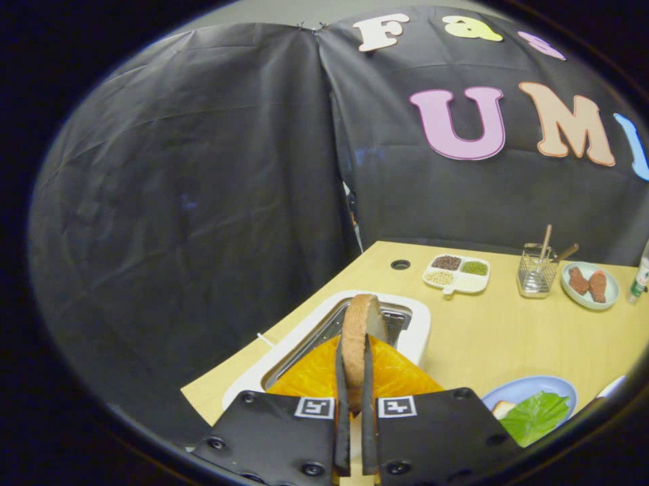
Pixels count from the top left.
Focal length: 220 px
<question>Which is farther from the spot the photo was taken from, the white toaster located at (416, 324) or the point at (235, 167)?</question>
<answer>point at (235, 167)</answer>
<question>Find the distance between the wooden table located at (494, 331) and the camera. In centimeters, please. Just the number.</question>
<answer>28.1</answer>
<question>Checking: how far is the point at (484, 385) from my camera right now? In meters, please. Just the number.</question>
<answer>0.190</answer>
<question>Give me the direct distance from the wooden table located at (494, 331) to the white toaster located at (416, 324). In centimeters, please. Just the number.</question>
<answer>26.8</answer>
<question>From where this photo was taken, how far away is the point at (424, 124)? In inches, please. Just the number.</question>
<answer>25.1</answer>
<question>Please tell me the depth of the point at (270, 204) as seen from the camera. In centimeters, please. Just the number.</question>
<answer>65.2</answer>
